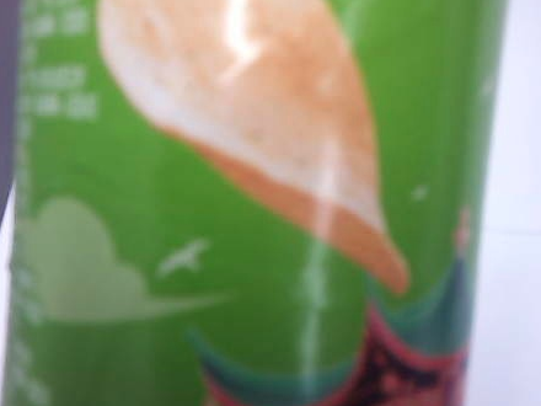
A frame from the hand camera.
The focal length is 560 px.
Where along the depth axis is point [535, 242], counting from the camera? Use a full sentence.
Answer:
From where the picture was taken, point [535, 242] is about 0.220m away.
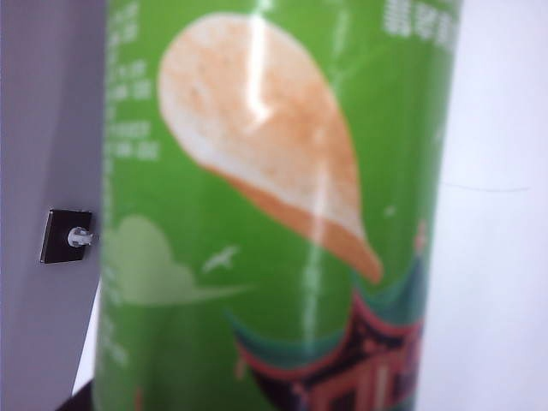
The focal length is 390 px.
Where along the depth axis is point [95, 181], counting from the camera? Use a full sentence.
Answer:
From where the picture was taken, point [95, 181] is about 0.717m away.
